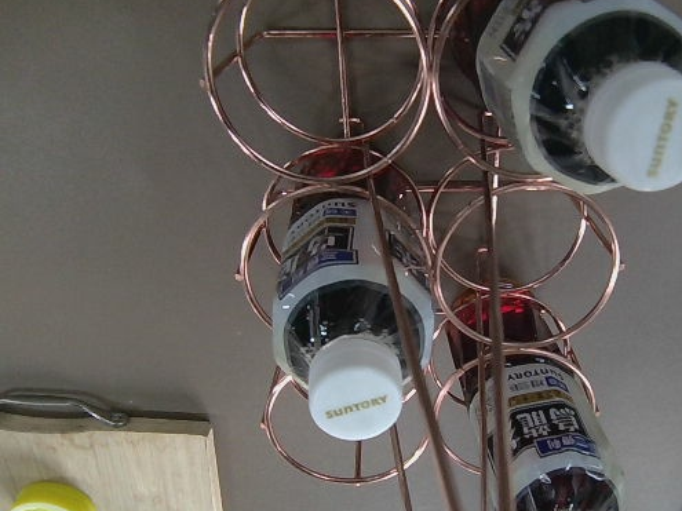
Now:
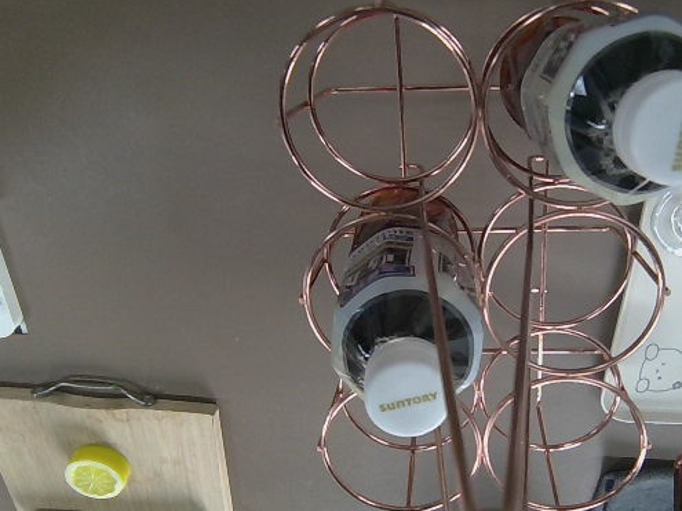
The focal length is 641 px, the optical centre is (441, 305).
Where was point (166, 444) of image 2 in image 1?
[142, 476]
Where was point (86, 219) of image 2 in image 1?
[29, 166]
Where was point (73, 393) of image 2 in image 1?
[18, 412]
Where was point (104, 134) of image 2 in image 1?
[53, 35]
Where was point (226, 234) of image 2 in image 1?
[227, 184]
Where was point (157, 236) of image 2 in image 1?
[130, 188]
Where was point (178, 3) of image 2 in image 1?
out of view
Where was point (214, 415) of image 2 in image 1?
[207, 436]
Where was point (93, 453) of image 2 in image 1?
[44, 493]
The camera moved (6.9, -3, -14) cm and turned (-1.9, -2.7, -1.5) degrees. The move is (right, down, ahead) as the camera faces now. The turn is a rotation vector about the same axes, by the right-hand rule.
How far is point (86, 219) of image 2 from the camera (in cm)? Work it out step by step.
Match in image 1: (29, 166)
Lens distortion: small
Without the rotation = (29, 166) rotated by (1.9, 2.7, 1.5) degrees = (71, 138)
Parallax in y = 138 - 219 = -81 px
Pixels from centre = 138 - 305 = -167 px
Depth = (focal length · move down - pixels from centre · move ahead) / parallax = (641 · (-3) - (-167) · (-14)) / (-81) = (-1923 - 2338) / (-81) = -4261 / (-81) = 52.6 cm
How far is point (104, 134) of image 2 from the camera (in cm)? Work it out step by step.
Match in image 1: (53, 35)
Lens distortion: small
Without the rotation = (53, 35) rotated by (1.9, 2.7, 1.5) degrees = (95, 8)
Parallax in y = 8 - 134 = -126 px
Pixels from centre = 8 - 305 = -297 px
Depth = (focal length · move down - pixels from centre · move ahead) / parallax = (641 · (-3) - (-297) · (-14)) / (-126) = (-1923 - 4158) / (-126) = -6081 / (-126) = 48.3 cm
